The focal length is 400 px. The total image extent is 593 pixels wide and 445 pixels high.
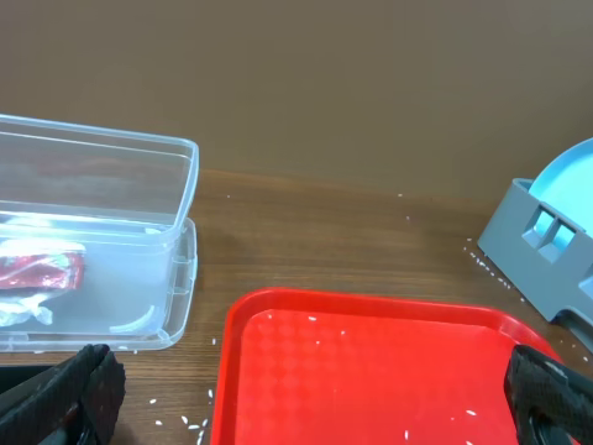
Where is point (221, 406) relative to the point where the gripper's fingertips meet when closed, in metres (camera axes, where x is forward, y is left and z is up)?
(0.162, 0.051, -0.083)

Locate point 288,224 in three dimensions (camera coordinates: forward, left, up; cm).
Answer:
(50.3, 0.9, -0.2)

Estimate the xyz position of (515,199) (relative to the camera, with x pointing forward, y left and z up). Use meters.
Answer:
(0.483, -0.272, 0.028)

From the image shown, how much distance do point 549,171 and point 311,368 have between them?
39.6cm

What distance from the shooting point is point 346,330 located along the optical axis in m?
0.354

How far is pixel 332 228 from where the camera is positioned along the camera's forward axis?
20.25 inches

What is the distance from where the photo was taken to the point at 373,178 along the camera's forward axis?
2.130ft

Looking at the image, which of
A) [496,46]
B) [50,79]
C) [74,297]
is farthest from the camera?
[496,46]

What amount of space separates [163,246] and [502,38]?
1.830 ft

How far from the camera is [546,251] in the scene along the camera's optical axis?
0.434 m

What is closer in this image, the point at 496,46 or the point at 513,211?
the point at 513,211

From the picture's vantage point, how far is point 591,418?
0.210 ft

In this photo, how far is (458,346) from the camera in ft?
1.185

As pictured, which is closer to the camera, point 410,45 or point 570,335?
point 570,335

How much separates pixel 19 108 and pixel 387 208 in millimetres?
515

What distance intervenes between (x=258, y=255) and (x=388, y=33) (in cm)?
35.2

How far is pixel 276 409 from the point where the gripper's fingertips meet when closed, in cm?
20.4

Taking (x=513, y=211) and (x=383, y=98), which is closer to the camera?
(x=513, y=211)

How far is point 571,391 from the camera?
69 mm

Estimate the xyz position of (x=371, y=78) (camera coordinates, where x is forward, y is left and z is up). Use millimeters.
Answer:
(567, -107, 205)

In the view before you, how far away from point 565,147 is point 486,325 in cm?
44.7

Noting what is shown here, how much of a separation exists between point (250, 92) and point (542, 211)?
0.402m

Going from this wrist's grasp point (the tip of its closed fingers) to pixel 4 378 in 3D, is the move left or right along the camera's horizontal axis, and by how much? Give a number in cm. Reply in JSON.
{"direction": "left", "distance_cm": 16.3}

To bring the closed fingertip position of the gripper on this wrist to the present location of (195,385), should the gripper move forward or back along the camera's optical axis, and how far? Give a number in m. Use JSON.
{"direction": "forward", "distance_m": 0.189}

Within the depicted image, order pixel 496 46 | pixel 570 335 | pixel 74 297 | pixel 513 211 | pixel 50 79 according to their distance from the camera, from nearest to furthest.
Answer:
1. pixel 74 297
2. pixel 570 335
3. pixel 513 211
4. pixel 50 79
5. pixel 496 46

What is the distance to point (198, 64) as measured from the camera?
53.1 centimetres

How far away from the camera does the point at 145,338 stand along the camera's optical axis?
30.6 cm
